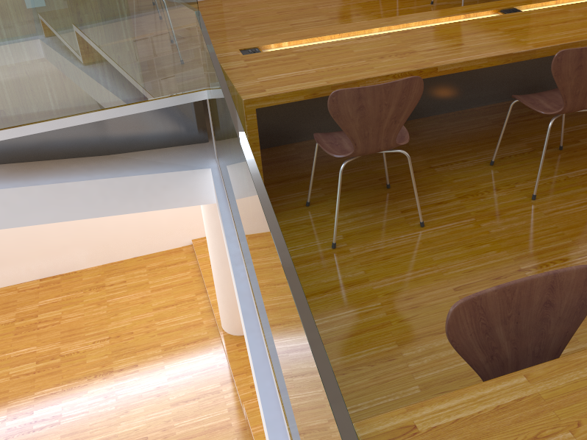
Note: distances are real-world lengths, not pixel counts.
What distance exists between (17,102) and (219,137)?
3.13 ft

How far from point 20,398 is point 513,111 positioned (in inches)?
201

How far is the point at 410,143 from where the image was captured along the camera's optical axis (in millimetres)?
3489

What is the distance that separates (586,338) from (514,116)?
181 centimetres

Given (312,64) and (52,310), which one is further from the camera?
(52,310)

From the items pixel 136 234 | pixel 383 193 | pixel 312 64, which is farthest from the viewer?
pixel 136 234

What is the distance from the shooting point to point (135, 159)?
355cm

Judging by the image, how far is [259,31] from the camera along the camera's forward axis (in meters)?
4.10

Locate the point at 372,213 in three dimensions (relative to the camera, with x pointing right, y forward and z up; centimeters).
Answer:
(36, 294, 3)

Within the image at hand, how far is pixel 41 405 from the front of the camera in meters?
6.14

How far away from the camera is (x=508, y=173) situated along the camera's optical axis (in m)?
3.15

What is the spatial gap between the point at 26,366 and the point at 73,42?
4548 mm

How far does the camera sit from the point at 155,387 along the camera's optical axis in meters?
6.22

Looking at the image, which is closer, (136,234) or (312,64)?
(312,64)

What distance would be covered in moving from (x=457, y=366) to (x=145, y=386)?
466 cm

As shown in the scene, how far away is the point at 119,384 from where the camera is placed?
629cm

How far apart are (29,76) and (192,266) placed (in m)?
4.92

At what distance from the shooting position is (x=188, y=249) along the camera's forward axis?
8.06 metres

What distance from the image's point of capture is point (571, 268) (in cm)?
142

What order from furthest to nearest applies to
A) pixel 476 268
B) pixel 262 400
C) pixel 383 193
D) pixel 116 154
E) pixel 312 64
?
pixel 116 154 > pixel 383 193 > pixel 312 64 > pixel 476 268 > pixel 262 400

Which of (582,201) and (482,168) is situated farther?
(482,168)

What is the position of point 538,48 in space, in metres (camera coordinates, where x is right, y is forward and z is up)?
(1.10, 2.87, 0.77)

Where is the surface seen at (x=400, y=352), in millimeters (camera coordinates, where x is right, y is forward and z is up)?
(363, 2205, -447)
